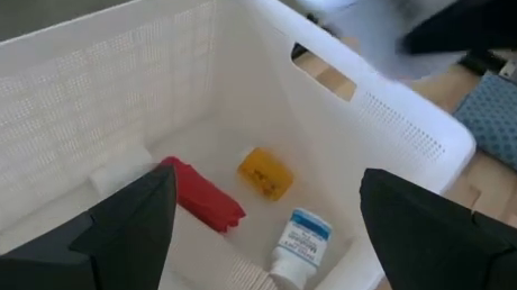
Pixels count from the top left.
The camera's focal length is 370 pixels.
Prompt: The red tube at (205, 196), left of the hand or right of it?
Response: left

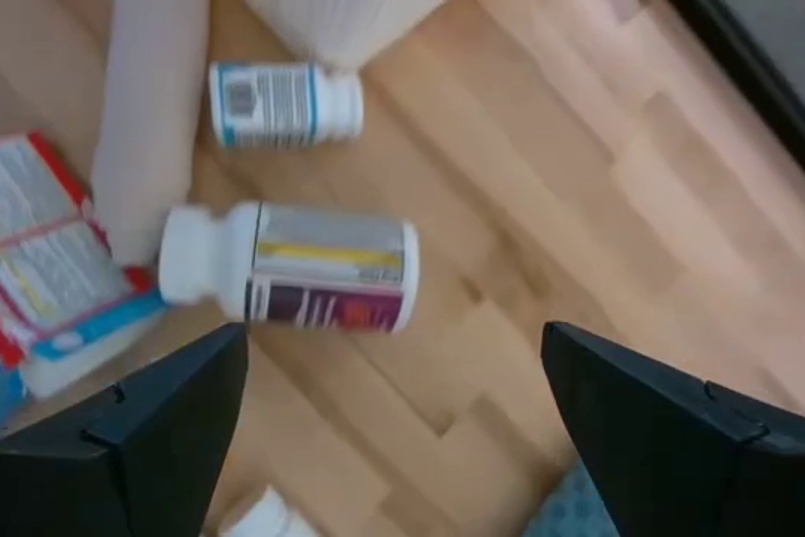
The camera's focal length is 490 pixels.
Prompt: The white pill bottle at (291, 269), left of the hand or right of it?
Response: left

